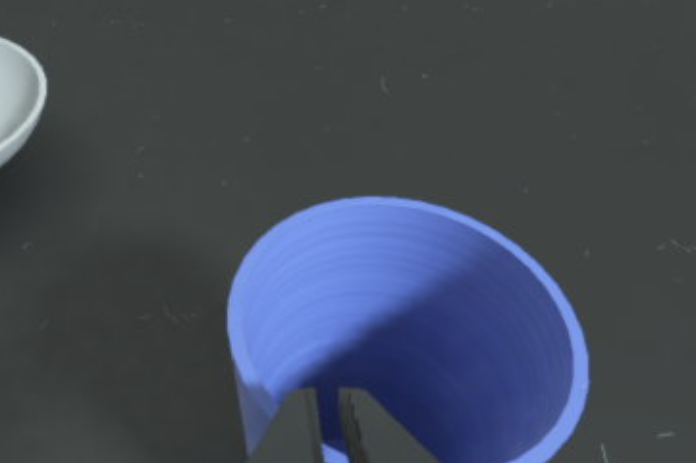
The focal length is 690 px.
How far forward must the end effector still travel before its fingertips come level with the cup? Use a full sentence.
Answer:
The approach-axis offset between the TCP and the cup is 74 millimeters.
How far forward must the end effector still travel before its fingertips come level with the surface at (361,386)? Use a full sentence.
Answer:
The approach-axis offset between the TCP and the surface at (361,386) is 86 millimeters.
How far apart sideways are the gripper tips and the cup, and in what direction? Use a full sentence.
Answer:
To line the gripper up with the cup, it needs to move 31 millimeters right.
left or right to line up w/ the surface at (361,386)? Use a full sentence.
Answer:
To center on the surface at (361,386), the arm must translate right.
